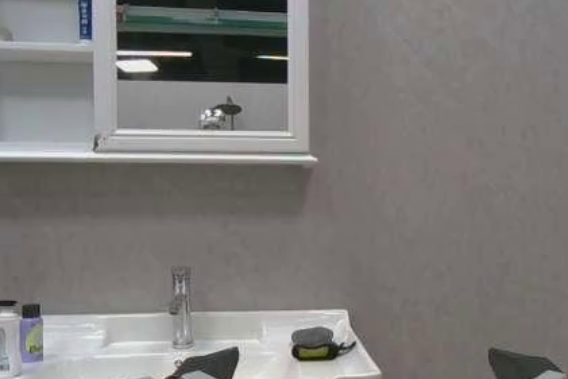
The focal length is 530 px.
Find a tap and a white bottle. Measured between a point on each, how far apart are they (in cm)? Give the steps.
Tap: at (178, 308), depth ≈ 119.2 cm
White bottle: at (8, 354), depth ≈ 96.2 cm
Difference across the image ≈ 25.1 cm
Depth difference = 119.2 - 96.2 = 23.0 cm
Distance = √(difference across the image² + depth difference²) = √(25.1² + 23.0²) = 34.0 cm
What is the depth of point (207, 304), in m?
1.266
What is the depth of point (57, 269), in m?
1.223
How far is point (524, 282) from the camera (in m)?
1.339
